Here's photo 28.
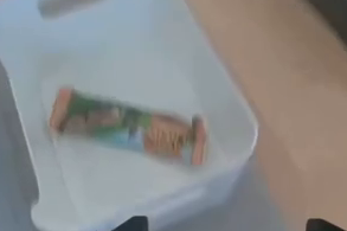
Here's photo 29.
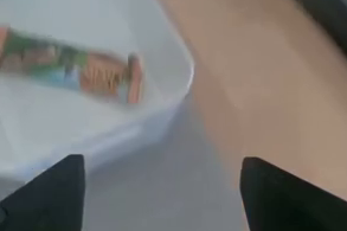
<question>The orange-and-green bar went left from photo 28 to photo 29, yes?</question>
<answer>yes</answer>
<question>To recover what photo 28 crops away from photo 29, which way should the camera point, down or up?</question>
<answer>down</answer>
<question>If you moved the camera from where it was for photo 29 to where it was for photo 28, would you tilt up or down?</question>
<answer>up</answer>
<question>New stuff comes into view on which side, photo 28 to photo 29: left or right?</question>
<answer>right</answer>
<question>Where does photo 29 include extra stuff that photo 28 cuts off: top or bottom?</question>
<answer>bottom</answer>
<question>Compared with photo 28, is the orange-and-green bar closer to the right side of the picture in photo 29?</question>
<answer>no</answer>
